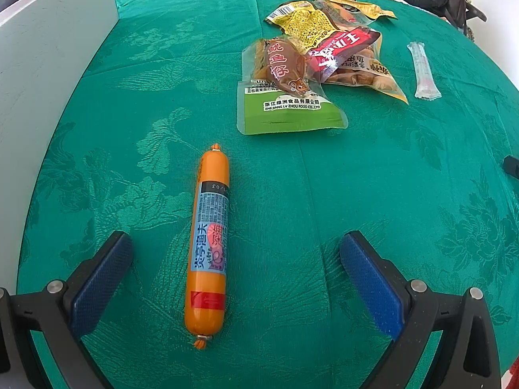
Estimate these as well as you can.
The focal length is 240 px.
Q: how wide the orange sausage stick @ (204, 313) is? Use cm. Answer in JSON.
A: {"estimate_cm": 1.5}
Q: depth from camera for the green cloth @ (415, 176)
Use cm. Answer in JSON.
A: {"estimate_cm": 13.1}
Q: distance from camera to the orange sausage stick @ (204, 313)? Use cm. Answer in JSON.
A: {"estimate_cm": 8.1}
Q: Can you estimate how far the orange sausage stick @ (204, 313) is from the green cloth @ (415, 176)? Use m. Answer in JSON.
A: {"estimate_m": 0.151}
